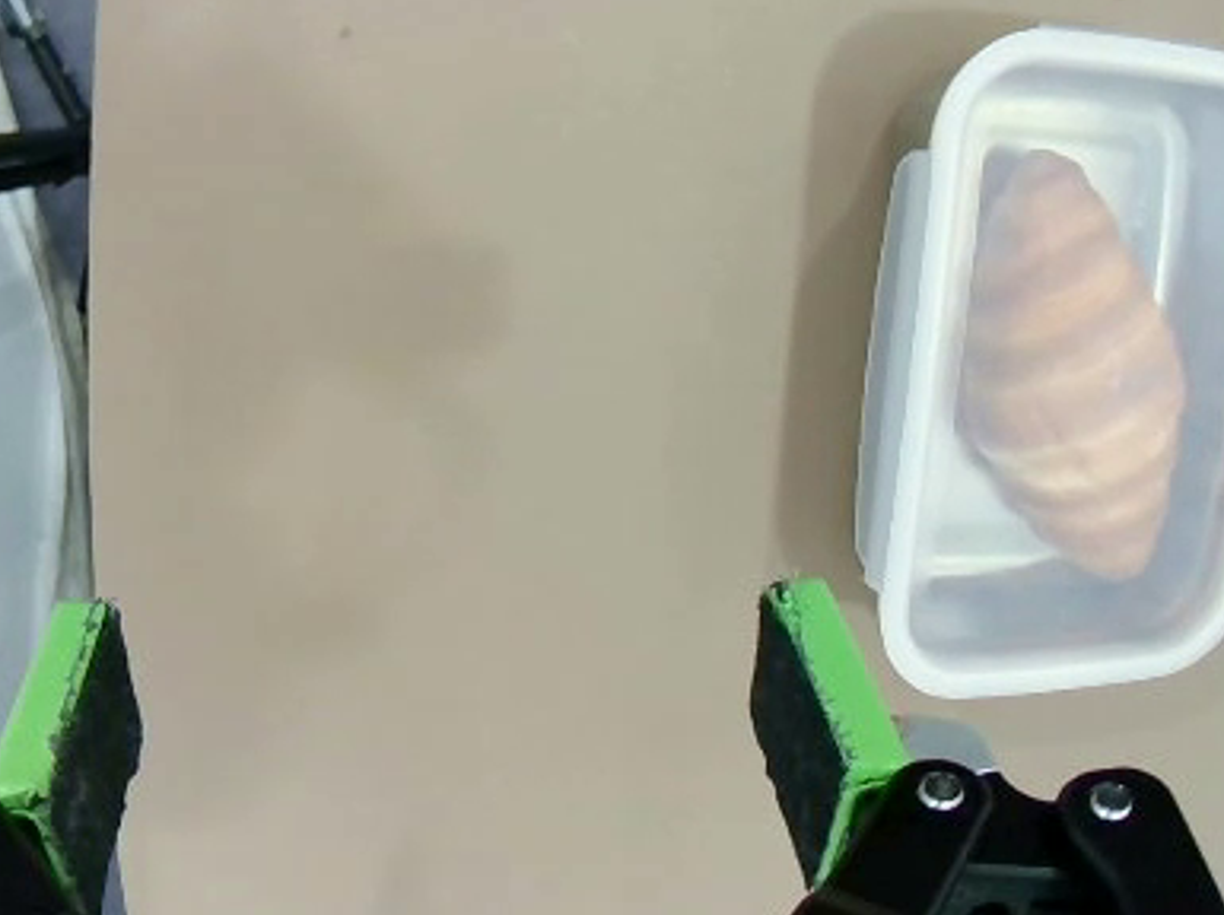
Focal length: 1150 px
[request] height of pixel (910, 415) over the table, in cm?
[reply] ~3.2 centimetres.
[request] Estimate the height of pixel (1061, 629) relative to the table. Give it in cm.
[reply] ~2.3 centimetres.
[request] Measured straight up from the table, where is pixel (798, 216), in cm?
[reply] ~0.0 centimetres.
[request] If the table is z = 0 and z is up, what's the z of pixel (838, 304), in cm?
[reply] ~0.0 centimetres.
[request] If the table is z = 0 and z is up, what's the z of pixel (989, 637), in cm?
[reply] ~2.2 centimetres.
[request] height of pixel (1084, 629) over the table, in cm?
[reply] ~2.5 centimetres.
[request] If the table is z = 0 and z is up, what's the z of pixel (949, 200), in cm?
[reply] ~3.7 centimetres.
